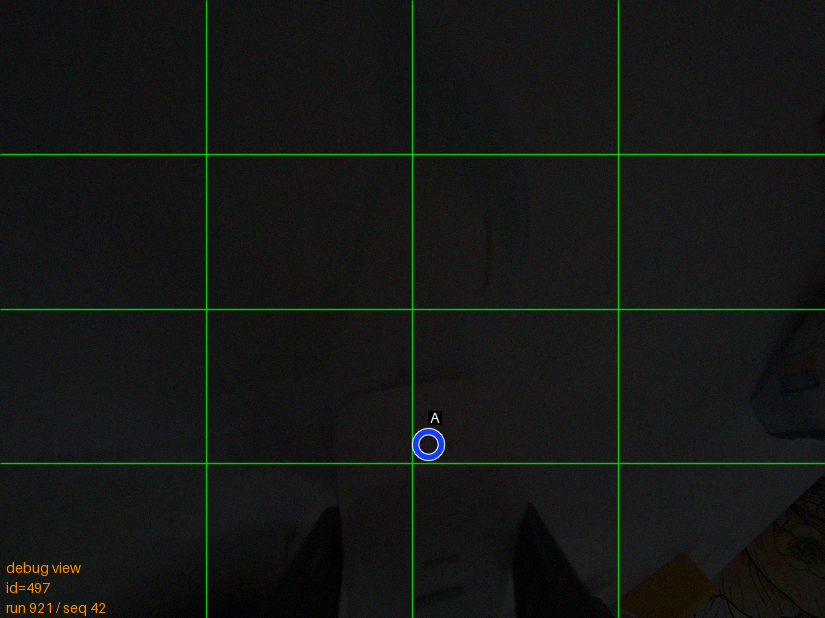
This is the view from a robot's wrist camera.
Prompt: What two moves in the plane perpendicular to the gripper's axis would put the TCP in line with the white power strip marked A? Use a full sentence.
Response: Relative to where the gripper currently aims, the white power strip marked A lies 0.0 centimeters to the left and 3.3 centimeters up.

